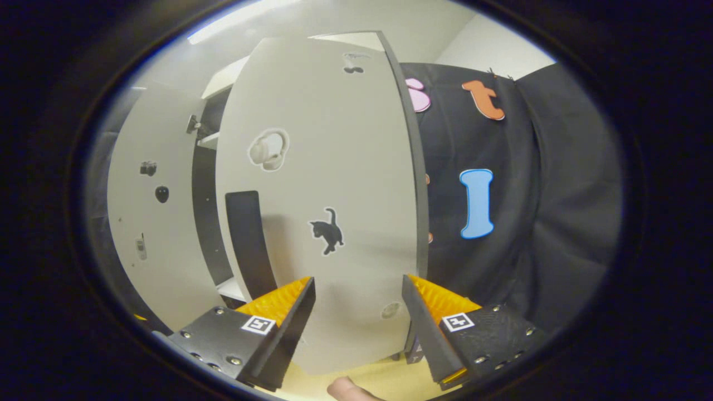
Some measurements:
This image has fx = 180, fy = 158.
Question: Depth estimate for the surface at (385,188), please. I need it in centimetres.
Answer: 22.0 cm

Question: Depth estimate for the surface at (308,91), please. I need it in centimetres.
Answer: 18.4 cm

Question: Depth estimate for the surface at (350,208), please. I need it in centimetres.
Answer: 21.0 cm

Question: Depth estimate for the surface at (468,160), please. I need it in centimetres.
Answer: 57.9 cm

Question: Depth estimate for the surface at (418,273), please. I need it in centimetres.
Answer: 24.0 cm

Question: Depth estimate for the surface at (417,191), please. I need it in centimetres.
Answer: 23.2 cm

